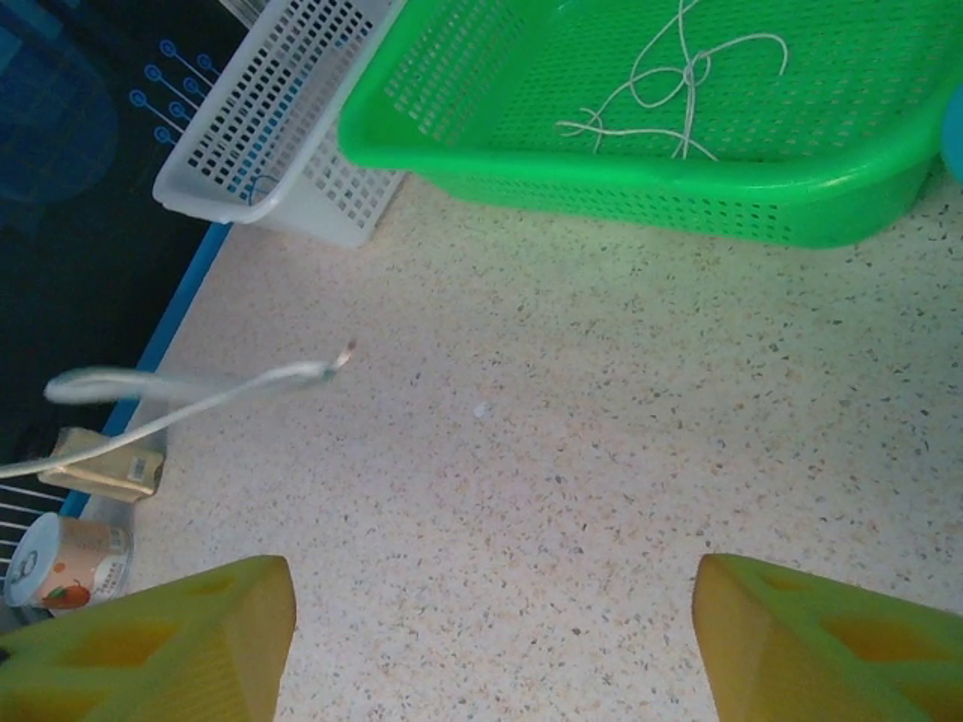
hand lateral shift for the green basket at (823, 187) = Right by 0.110 m.
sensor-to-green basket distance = 0.193 m.
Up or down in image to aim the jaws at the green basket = Up.
